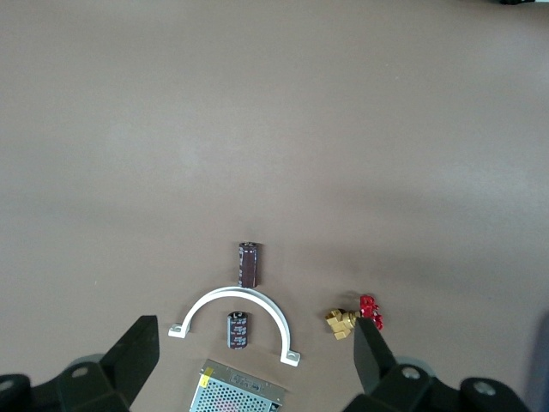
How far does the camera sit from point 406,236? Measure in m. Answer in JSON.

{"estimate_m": 0.471}

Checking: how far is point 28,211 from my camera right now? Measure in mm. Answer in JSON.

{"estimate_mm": 520}

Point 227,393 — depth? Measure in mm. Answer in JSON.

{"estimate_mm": 482}

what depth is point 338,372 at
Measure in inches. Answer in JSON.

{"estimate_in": 19.8}

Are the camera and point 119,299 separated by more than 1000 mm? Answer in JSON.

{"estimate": false}

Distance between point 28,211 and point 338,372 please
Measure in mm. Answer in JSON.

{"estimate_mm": 543}

